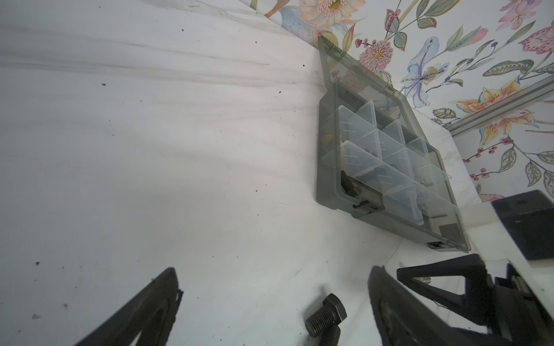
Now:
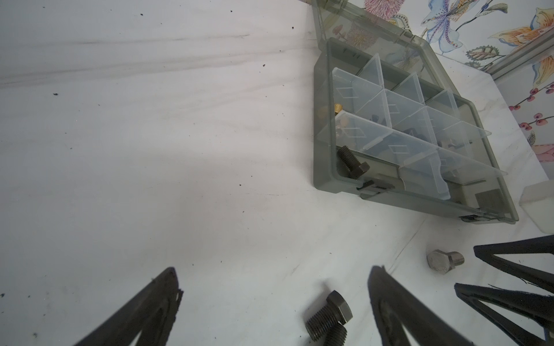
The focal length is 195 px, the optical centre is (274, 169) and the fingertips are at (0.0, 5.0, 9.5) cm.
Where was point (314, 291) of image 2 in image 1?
[313, 293]
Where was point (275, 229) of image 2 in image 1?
[284, 234]
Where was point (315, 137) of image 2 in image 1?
[319, 159]
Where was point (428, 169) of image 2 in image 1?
[406, 199]
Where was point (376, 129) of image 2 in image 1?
[370, 160]
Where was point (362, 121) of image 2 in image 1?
[360, 152]
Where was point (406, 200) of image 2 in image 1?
[390, 222]
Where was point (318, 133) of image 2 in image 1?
[323, 156]
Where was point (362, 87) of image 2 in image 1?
[357, 124]
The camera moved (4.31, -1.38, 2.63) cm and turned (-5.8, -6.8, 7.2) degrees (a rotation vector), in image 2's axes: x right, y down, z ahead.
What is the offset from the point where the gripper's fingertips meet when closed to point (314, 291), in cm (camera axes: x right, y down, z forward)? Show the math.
In image 1: (313, 293)
Lens distortion: small
Without the rotation = (313, 293) rotated by (5.8, 6.8, -7.2) degrees = (349, 264)
Disparity in x = 349 - 314 = 35 px
Pixels from centre = 349 - 274 = 75 px
Depth = (focal length × move right - pixels from centre × move ahead) / disparity = (195 × 4.31 - 75 × 2.63) / 35 = (840.45 - 197.25) / 35 = 643.2 / 35 = 18.4 cm
Right of the camera ≈ 3.8 cm
Down from the camera ≈ 10.9 cm
From the fingertips = (right, down, depth) - fingertips = (3.8, 10.9, 18.4) - (0.0, 5.0, 9.5) = (3.8, 5.9, 8.9) cm
Between the fingers? no
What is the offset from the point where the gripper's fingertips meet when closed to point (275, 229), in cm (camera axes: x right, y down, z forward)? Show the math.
In image 1: (284, 234)
Lens distortion: small
Without the rotation = (284, 234) rotated by (5.8, 6.8, -7.2) degrees = (314, 210)
Disparity in x = 314 - 275 = 39 px
Pixels from centre = 314 - 274 = 40 px
Depth = (focal length × move right - pixels from centre × move ahead) / disparity = (195 × 4.31 - 40 × 2.63) / 39 = (840.45 - 105.2) / 39 = 735.25 / 39 = 18.9 cm
Right of the camera ≈ 0.1 cm
Down from the camera ≈ 5.5 cm
From the fingertips = (right, down, depth) - fingertips = (0.1, 5.5, 18.9) - (0.0, 5.0, 9.5) = (0.1, 0.5, 9.4) cm
Between the fingers? no
